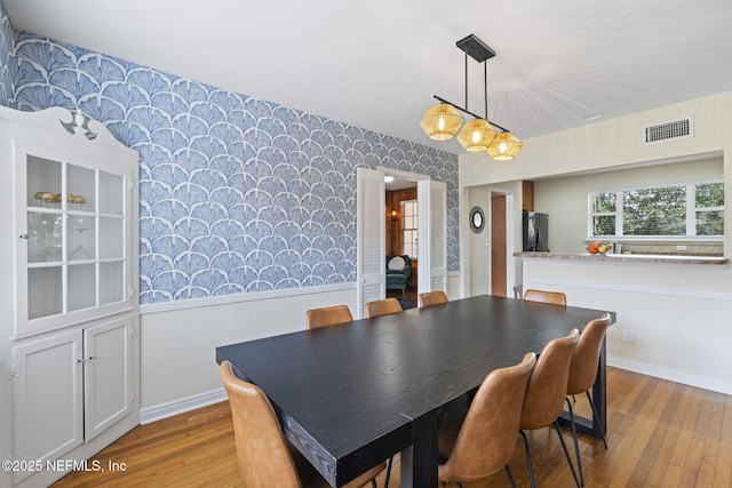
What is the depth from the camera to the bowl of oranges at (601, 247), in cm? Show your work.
Opposite edges: (586, 247), (612, 247)
Actual span parallel to the image plane ≈ 28.3 cm
Span in the image = 612 - 586 = 26 px
Focal length ≈ 330 px
Distance = focal length · actual span / span in the image = 330 · 28.3 / 26 = 359.2 cm
